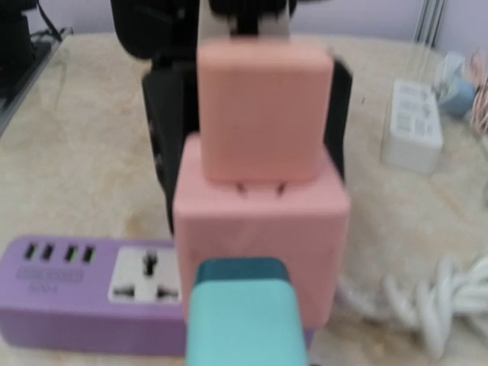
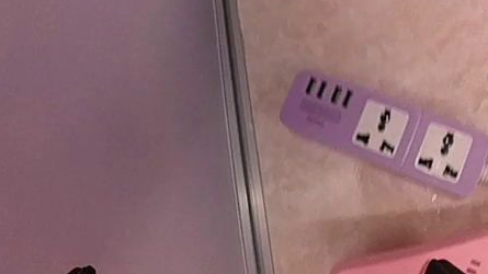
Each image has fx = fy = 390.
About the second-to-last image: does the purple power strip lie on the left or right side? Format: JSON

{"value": "left"}

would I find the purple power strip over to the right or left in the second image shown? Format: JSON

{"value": "right"}

